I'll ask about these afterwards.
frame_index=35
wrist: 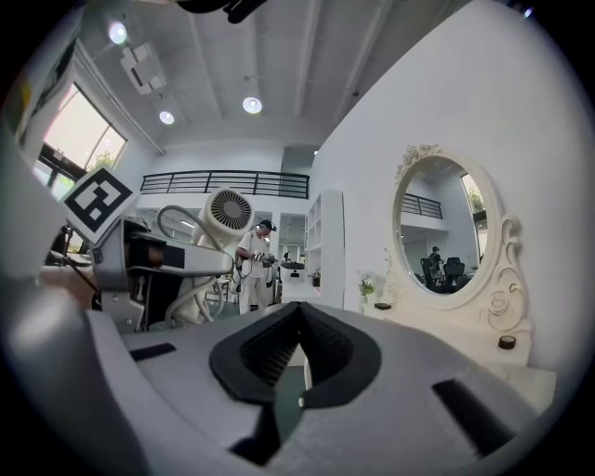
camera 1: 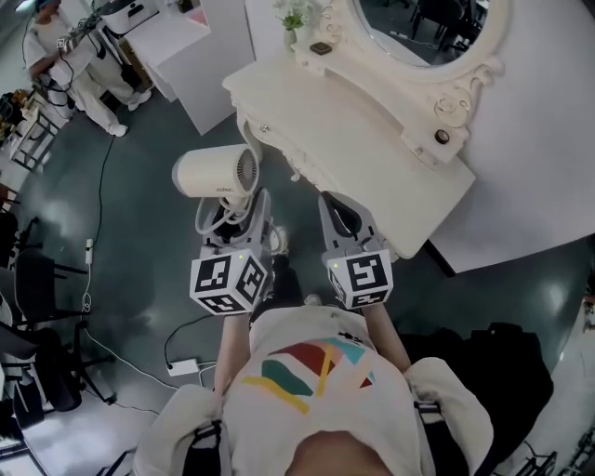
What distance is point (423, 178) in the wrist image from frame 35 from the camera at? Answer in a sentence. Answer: The distance from the camera to point (423, 178) in the wrist image from frame 35 is 534 millimeters.
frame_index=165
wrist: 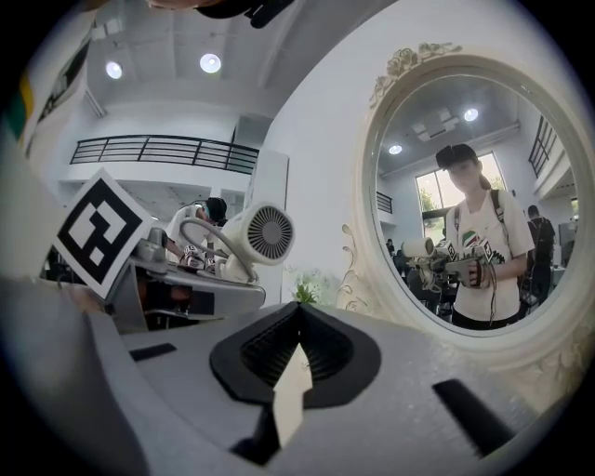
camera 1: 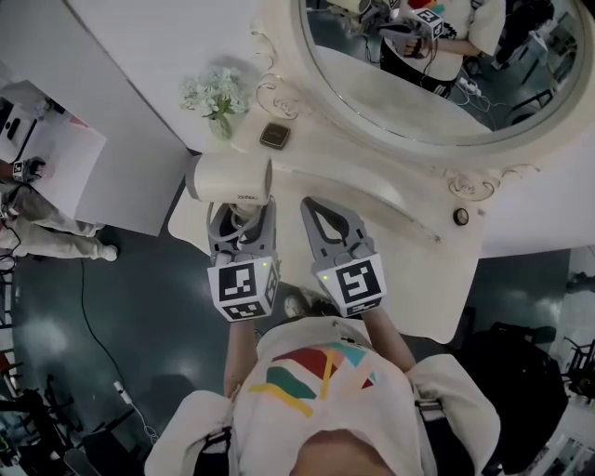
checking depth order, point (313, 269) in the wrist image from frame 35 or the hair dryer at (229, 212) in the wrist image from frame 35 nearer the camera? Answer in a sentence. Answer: Comparing point (313, 269) in the wrist image from frame 35 with the hair dryer at (229, 212) in the wrist image from frame 35, the nearer to the camera is the hair dryer at (229, 212) in the wrist image from frame 35.
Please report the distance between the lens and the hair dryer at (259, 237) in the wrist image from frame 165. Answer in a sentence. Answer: From the lens, the hair dryer at (259, 237) in the wrist image from frame 165 is about 139 millimeters away.
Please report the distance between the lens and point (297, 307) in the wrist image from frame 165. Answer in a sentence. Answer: The distance from the camera to point (297, 307) in the wrist image from frame 165 is 97 millimeters.
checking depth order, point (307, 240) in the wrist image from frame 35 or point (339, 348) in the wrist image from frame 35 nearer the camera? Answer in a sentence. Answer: In the depth comparison of point (307, 240) in the wrist image from frame 35 and point (339, 348) in the wrist image from frame 35, the closer one is point (339, 348) in the wrist image from frame 35.
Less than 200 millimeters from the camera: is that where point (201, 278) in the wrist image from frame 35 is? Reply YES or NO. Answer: YES
